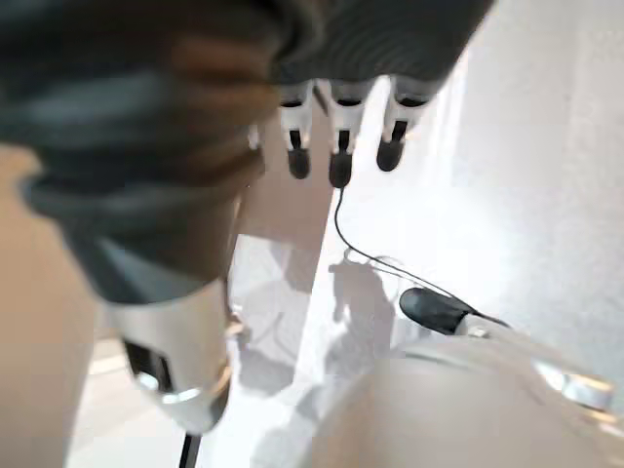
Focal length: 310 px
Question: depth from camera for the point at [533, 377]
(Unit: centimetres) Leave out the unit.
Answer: 19.6

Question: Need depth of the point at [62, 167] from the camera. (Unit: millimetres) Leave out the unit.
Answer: 51

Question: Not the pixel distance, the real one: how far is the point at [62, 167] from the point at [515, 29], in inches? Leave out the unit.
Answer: 31.7

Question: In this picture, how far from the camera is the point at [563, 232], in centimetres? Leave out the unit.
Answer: 53.9

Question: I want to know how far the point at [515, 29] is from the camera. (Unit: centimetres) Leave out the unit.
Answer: 58.2

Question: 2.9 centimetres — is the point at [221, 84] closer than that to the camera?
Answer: Nope.

